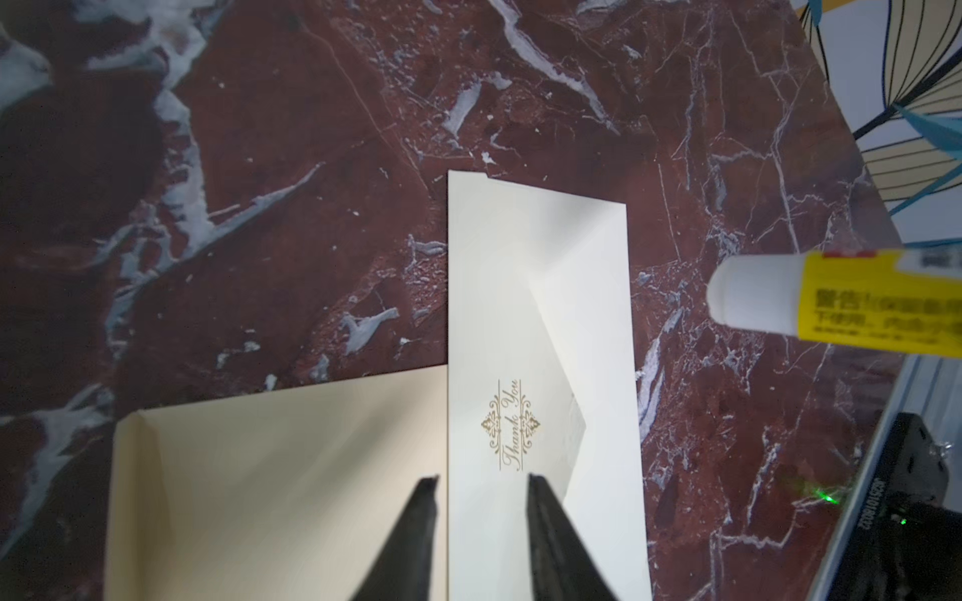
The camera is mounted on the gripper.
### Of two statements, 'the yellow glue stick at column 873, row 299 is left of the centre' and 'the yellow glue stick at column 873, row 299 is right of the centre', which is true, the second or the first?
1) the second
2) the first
1

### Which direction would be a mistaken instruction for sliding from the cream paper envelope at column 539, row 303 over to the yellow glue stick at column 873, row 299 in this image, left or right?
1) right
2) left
2

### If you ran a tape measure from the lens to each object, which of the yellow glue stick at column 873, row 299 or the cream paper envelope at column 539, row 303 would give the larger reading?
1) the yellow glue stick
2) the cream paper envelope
2

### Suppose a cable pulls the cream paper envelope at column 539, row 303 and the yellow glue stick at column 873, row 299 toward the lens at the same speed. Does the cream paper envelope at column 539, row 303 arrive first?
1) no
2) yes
1

